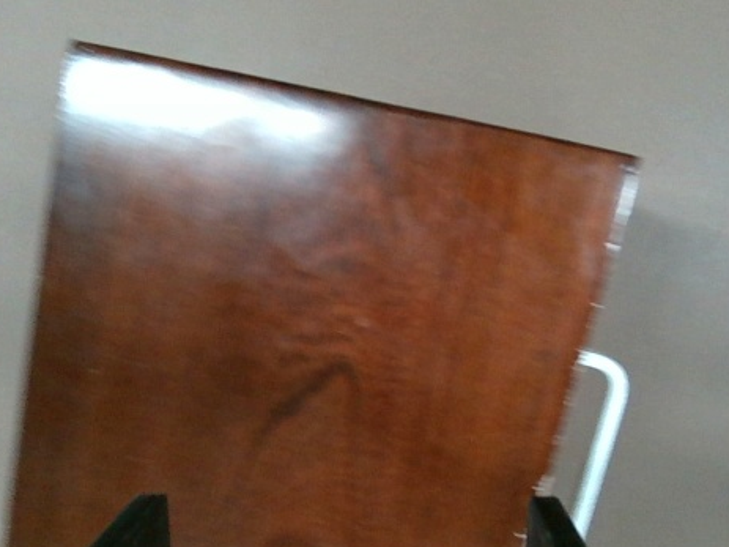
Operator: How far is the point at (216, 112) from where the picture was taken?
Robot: 277 mm
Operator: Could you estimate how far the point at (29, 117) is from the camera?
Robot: 535 mm
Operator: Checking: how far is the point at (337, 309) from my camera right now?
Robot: 272 mm
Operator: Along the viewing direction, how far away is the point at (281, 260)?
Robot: 276 mm
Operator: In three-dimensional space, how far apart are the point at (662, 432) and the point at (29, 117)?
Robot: 579 mm
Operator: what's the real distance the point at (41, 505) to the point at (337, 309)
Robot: 190 mm
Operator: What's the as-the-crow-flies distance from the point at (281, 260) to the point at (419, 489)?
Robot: 121 mm
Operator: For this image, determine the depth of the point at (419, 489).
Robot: 272 mm
